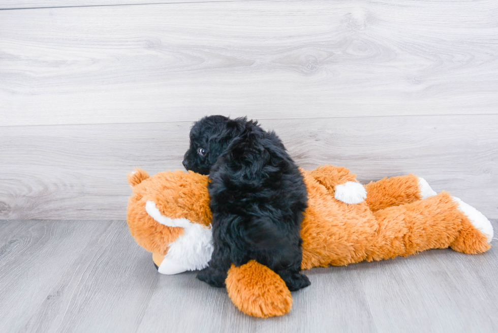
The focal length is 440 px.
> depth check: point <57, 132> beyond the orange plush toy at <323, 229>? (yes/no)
Yes
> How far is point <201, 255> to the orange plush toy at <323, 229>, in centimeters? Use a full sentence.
The estimated distance from the orange plush toy at <323, 229> to point <201, 255> is 19.1 cm.
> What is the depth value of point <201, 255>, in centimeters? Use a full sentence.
The z-distance from the camera to point <201, 255> is 67.6 cm.
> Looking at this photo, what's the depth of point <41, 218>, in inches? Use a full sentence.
From where the picture was taken, point <41, 218> is about 36.9 in away.
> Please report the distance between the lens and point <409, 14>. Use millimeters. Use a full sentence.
The distance from the camera to point <409, 14> is 759 mm.
